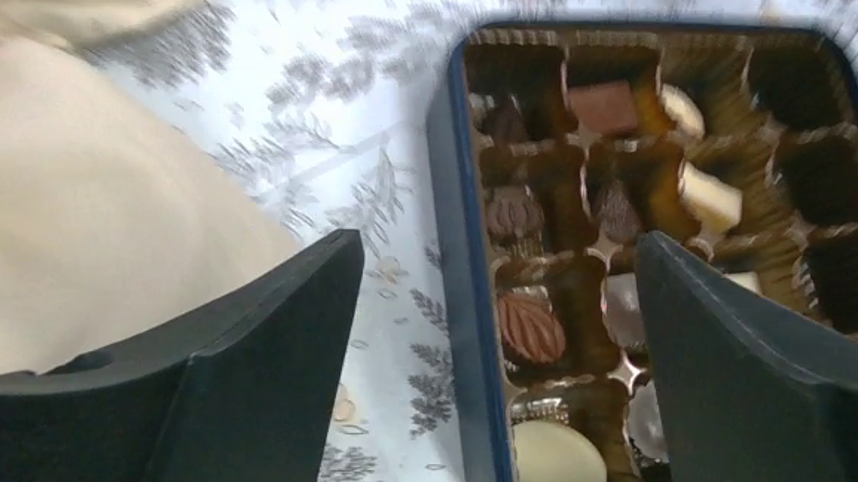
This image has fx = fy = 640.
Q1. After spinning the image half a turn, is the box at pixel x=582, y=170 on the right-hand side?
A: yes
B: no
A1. B

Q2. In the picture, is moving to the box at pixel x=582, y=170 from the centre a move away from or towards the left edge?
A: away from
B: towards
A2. A

